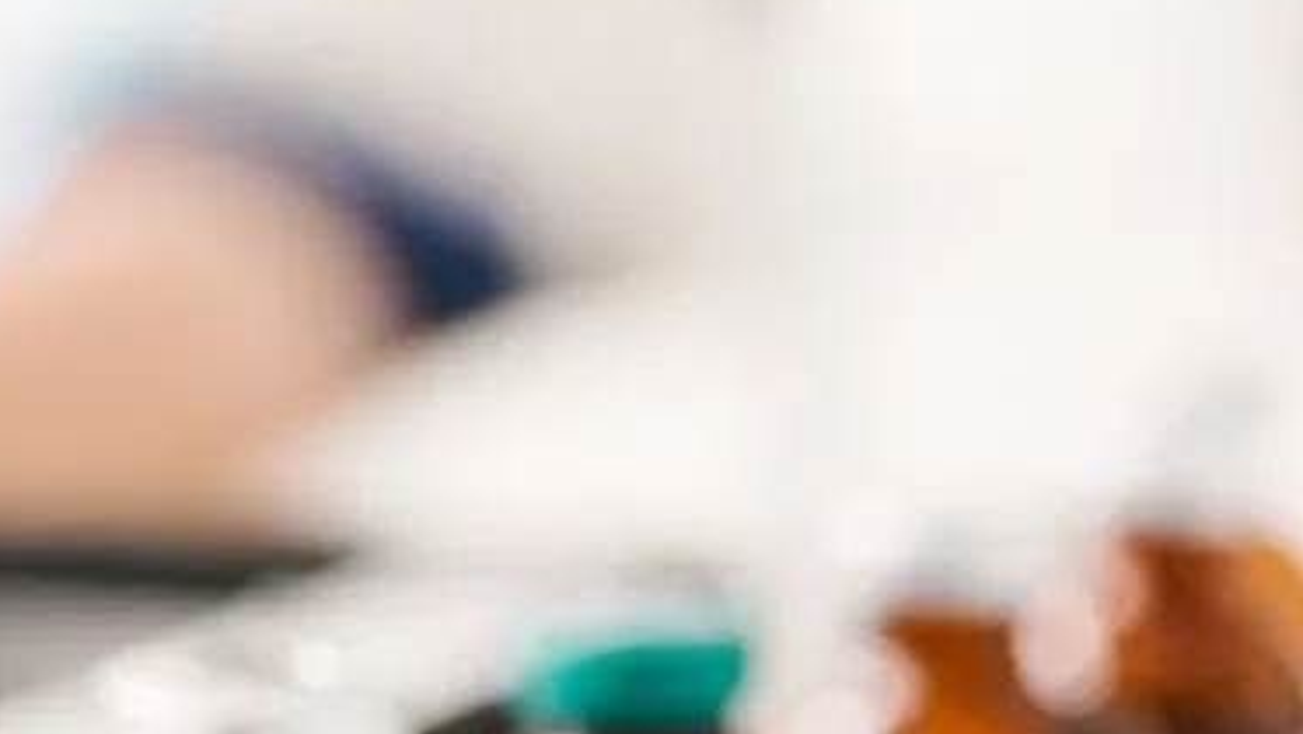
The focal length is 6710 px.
Q1. For this image, determine the depth of the teal bottle cap located at x=637, y=676. Use inches. Roughly is fine.
A1. Approximately 20 inches

